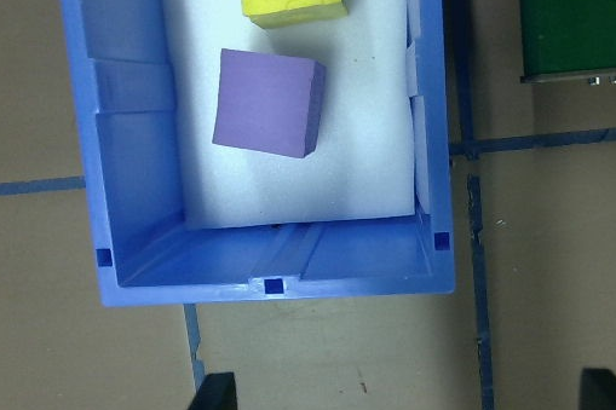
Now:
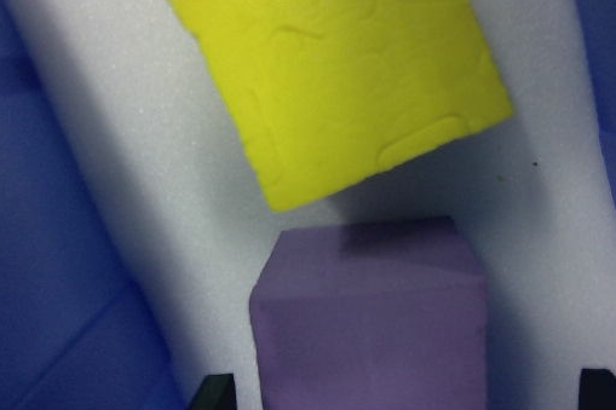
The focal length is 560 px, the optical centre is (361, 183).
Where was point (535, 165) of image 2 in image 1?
[373, 58]
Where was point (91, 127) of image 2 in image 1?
out of view
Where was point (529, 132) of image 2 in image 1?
[373, 40]
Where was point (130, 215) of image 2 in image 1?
[178, 30]
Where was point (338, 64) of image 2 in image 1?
out of view
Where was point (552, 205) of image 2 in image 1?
[377, 79]
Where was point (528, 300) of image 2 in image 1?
[356, 125]
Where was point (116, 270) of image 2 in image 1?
[165, 53]
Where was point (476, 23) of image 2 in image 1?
out of view
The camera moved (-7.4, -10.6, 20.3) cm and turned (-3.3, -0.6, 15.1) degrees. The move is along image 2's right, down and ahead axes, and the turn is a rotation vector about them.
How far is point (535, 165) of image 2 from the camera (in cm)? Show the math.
Same point in image 1: (373, 58)
Lens distortion: small
Without the rotation = (373, 58) rotated by (3.3, 0.6, -15.1) degrees = (341, 24)
Disparity in x = 341 − 535 = -194 px
Pixels from centre = 341 − 361 = -20 px
Depth = (focal length × move right − pixels from centre × move ahead) / disparity = (560 × (-7.4) − (-20) × 20.3) / (-194) = (-4144 − (-406)) / (-194) = -3738 / (-194) = 19.3 cm
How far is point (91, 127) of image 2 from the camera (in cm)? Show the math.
Same point in image 1: out of view, so can't triangulate
Depth ≈ 18.7 cm
